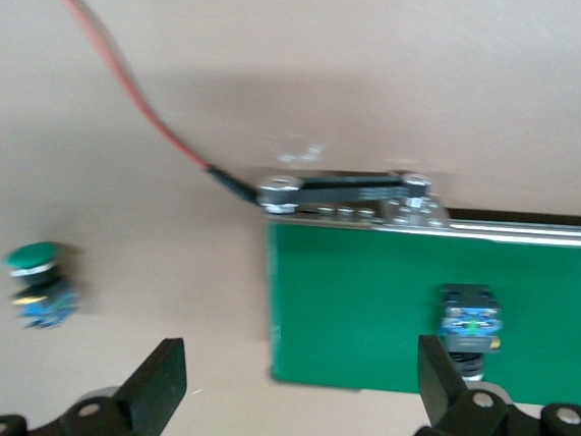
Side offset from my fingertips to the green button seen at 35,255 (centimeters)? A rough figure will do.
left by 27
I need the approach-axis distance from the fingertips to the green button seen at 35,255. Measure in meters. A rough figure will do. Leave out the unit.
0.20
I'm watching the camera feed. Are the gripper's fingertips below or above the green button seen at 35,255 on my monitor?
below
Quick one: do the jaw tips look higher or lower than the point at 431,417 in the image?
higher
